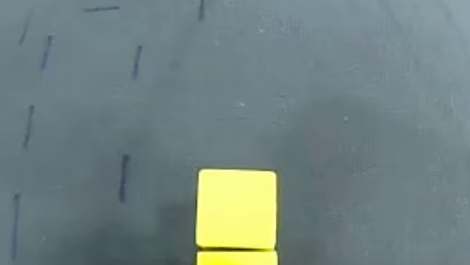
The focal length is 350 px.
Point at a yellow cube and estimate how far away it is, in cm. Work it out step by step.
Location: (235, 198)
Edges: (198, 209), (275, 209)
Size in the image = 275 - 198 = 77 px
Actual size: about 3.0 cm
Depth = focal length * actual size / size in the image = 350 * 3.0 / 77 = 13.6 cm
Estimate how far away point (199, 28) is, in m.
0.252
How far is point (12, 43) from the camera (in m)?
0.247
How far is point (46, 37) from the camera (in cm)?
24.8
